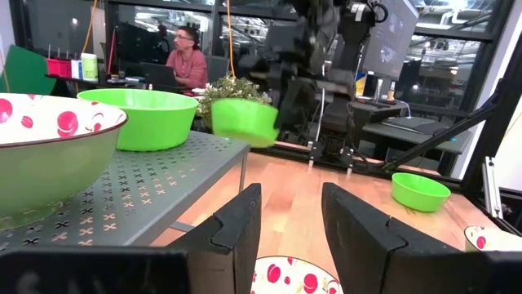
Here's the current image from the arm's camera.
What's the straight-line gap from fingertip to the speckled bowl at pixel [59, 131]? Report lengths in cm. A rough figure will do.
22
